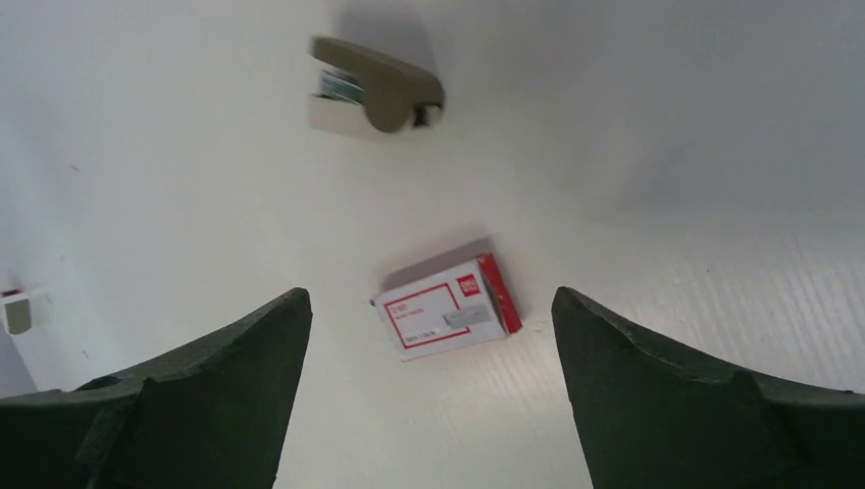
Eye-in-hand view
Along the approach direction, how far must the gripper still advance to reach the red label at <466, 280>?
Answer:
3.1 centimeters
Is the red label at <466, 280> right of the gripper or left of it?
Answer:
right
